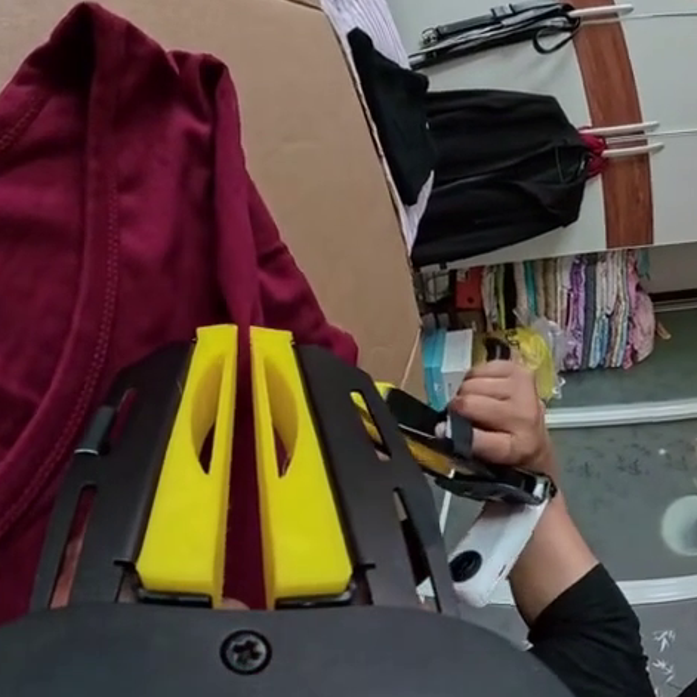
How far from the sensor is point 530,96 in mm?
2282

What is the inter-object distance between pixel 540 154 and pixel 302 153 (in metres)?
2.459

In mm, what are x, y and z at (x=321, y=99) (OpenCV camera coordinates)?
(-25, -408, 622)

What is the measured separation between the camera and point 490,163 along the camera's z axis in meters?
2.489

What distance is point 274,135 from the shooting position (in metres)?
0.466

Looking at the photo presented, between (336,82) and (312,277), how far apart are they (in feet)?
1.488

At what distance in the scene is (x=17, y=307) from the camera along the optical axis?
0.563 feet

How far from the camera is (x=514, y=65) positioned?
2.297m

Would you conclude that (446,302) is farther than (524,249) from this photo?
Yes

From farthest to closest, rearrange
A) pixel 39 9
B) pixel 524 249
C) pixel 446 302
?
pixel 446 302 → pixel 524 249 → pixel 39 9

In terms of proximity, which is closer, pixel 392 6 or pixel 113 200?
pixel 113 200

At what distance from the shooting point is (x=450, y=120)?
241.6 centimetres

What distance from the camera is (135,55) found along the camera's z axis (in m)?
0.221

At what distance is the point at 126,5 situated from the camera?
24.7 cm

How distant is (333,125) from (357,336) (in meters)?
0.358

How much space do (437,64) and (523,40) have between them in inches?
23.78

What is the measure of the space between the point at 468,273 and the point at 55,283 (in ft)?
11.896

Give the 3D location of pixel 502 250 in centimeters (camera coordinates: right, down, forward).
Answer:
(115.6, -69.2, 300.0)

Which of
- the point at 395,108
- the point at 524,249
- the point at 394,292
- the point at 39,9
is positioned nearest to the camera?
the point at 39,9

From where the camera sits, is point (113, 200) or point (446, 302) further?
point (446, 302)

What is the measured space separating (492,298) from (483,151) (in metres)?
1.352

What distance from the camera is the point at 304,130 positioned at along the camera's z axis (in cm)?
54.5

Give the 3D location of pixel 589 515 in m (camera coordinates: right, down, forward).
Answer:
(1.593, 1.039, 2.400)
